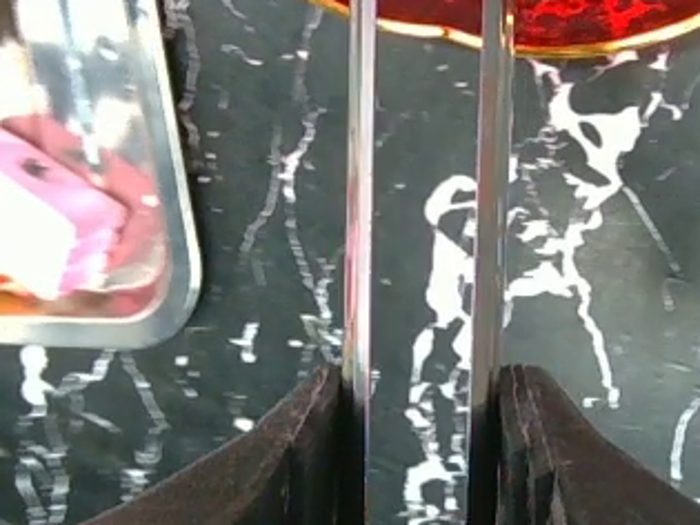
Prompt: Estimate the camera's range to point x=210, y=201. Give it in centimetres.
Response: 31.9 cm

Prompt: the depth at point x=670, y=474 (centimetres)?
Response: 27.5 cm

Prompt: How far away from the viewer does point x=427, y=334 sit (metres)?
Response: 0.297 m

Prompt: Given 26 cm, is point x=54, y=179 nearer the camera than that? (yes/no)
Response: no

